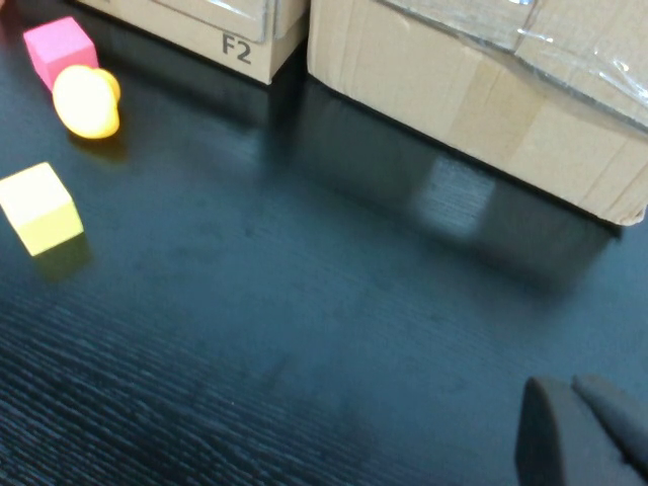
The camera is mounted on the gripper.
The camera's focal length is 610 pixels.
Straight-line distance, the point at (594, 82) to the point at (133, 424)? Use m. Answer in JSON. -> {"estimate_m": 0.345}
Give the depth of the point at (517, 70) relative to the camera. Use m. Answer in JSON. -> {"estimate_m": 0.414}
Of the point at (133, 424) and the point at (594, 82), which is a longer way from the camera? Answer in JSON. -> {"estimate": "point at (594, 82)"}
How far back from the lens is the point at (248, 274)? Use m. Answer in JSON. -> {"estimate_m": 0.386}
